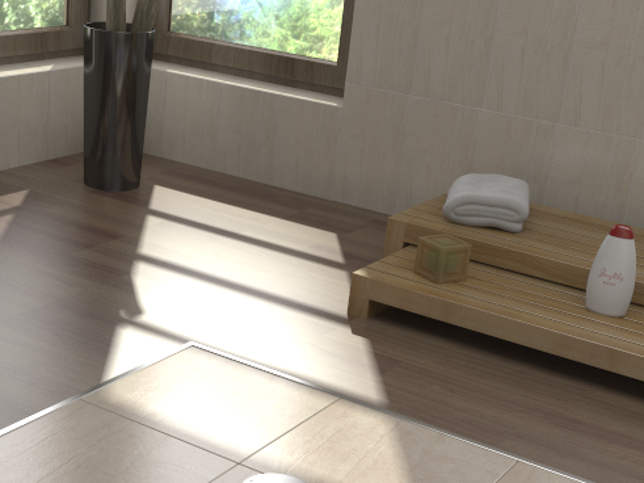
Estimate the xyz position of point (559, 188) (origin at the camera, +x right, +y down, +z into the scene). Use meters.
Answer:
(0.89, -0.20, 4.49)

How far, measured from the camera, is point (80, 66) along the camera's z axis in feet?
17.0

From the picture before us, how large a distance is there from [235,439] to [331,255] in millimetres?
1547

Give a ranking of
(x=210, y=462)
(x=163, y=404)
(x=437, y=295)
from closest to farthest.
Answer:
(x=210, y=462), (x=163, y=404), (x=437, y=295)

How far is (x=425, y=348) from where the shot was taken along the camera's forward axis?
11.5 feet

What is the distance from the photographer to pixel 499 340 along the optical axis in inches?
143

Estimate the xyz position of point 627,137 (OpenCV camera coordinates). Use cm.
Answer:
(109, -37, 433)

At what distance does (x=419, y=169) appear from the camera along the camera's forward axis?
4.76 meters

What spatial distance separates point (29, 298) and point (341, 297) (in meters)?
1.02

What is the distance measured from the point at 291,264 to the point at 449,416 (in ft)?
3.93

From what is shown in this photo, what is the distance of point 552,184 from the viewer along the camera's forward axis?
14.8 feet

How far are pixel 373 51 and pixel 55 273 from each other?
1697mm

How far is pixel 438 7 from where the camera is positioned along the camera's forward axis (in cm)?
458

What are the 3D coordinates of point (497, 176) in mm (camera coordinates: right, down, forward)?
(634, -233, 4327)

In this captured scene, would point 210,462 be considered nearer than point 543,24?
Yes

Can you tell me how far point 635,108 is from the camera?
4.29 metres

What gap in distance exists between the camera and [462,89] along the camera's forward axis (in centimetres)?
460

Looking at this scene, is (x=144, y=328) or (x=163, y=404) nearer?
(x=163, y=404)

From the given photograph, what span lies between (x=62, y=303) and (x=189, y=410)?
787 millimetres

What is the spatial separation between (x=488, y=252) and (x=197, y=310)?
0.98 meters

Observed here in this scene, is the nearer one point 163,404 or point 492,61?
point 163,404

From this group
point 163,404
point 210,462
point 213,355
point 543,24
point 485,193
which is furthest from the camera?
point 543,24

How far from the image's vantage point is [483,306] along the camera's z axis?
11.5ft
